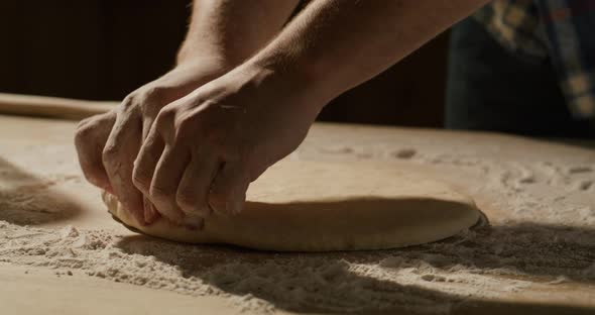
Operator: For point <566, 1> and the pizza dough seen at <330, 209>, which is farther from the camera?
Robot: Point <566, 1>.
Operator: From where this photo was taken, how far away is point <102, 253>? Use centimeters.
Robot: 109.4 centimeters.
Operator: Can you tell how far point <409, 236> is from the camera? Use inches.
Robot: 45.0 inches.
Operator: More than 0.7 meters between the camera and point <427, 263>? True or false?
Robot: True.
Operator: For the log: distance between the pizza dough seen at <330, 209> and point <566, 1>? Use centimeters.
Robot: 53.6 centimeters.
